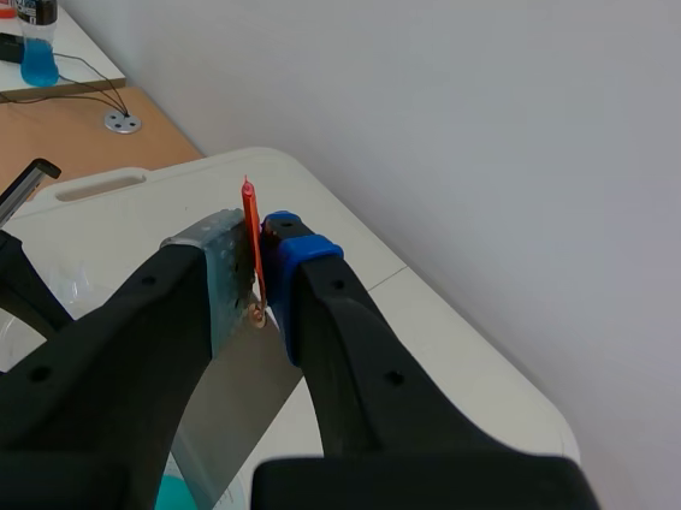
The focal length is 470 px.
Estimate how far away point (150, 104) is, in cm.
105.7
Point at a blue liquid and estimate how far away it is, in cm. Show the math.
Position in the image: (37, 65)
Edges: (39, 40), (39, 86)
Span in the image = 86 - 40 = 46 px
Actual span ≈ 9.3 cm
Depth = focal length · actual span / span in the image = 470 · 9.3 / 46 = 95.0 cm
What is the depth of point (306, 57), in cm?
71.5
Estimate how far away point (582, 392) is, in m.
0.575
